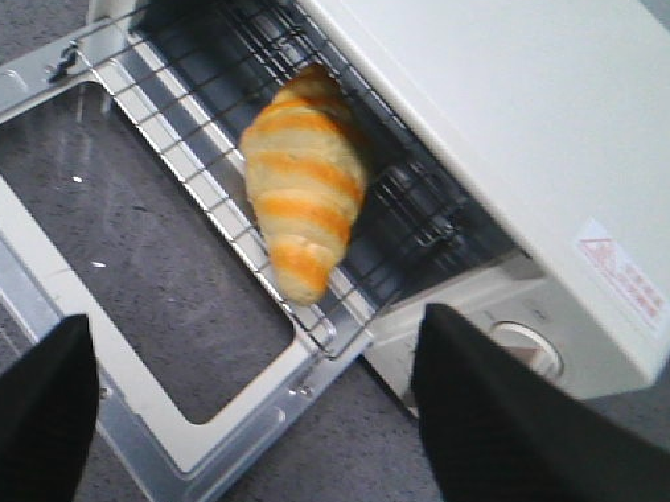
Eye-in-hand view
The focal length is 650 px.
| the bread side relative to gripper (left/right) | right |
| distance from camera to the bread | 14.1 inches |
